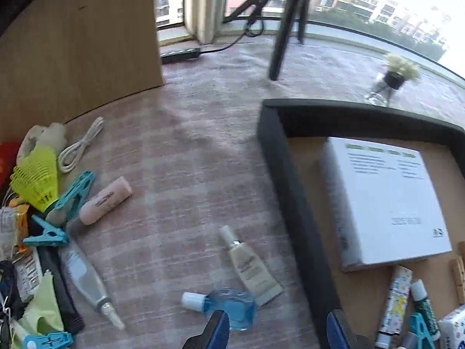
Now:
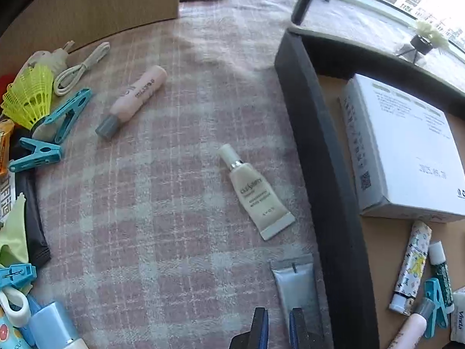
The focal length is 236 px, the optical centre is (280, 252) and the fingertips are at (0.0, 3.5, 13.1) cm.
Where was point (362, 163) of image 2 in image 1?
[340, 227]
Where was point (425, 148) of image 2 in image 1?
[399, 199]
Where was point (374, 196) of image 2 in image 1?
[351, 258]
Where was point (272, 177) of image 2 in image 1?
[265, 251]
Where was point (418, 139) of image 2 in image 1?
[391, 193]
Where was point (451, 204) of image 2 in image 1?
[427, 246]
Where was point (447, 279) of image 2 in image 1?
[429, 311]
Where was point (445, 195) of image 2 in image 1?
[420, 240]
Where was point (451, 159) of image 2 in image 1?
[426, 200]
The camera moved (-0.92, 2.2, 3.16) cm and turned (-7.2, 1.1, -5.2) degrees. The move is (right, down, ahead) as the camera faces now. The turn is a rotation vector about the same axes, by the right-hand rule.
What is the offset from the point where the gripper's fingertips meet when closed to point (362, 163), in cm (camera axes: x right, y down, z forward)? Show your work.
Same point in image 1: (340, 227)
Lens distortion: too large to triangulate
Depth ≈ 14.6 cm
Right of the camera ≈ 5.6 cm
Down from the camera ≈ -6.0 cm
From the fingertips = (right, down, depth) - fingertips = (5.6, -6.0, 14.6) - (0.0, 3.5, 13.1) = (5.6, -9.5, 1.5) cm
Between the fingers? no
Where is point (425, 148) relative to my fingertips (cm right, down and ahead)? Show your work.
Same point in image 1: (399, 199)
Lens distortion: too large to triangulate
Depth ≈ 13.8 cm
Right of the camera ≈ 10.7 cm
Down from the camera ≈ -7.7 cm
From the fingertips = (right, down, depth) - fingertips = (10.7, -7.7, 13.8) - (0.0, 3.5, 13.1) = (10.7, -11.2, 0.7) cm
Between the fingers? no
